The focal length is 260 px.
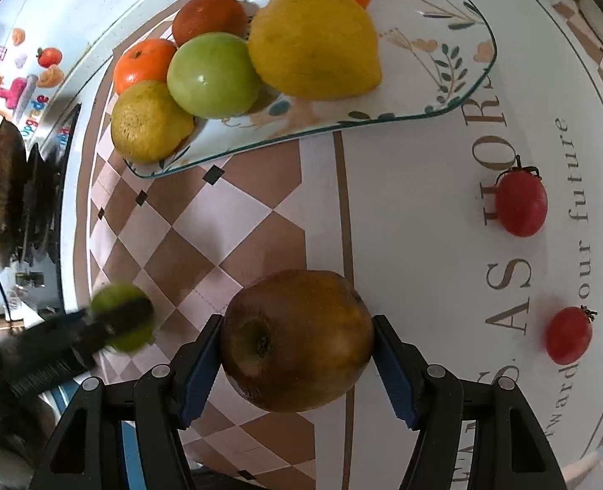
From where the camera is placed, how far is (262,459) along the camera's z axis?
0.149 m

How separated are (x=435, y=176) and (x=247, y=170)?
109 mm

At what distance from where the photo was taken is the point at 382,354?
9.1 cm

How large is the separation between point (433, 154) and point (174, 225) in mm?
177

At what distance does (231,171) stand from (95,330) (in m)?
0.124

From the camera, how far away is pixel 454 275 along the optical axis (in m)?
0.115

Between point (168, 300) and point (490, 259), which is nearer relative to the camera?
point (490, 259)

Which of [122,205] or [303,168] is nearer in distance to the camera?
[303,168]

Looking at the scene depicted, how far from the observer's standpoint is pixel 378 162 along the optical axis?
12.9 centimetres

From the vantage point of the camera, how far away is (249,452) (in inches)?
6.02

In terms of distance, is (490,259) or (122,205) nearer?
(490,259)

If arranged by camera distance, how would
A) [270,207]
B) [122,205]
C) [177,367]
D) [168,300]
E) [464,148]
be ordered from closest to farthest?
[177,367] → [464,148] → [270,207] → [168,300] → [122,205]

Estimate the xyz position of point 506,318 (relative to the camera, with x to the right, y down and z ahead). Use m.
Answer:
(0.110, 0.038, 0.103)

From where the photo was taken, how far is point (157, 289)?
18.3cm

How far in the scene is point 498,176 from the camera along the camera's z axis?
106 millimetres

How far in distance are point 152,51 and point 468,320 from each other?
0.269 m

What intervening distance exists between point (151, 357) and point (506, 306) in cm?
26.5

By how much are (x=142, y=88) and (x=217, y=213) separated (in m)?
0.099

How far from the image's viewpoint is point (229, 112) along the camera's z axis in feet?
0.412

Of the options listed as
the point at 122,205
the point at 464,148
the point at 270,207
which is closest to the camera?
the point at 464,148

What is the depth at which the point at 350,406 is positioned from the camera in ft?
0.426

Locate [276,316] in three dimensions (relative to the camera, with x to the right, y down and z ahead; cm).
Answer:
(-0.8, 2.4, 8.7)

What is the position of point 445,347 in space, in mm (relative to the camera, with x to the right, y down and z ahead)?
(76, 53, 114)
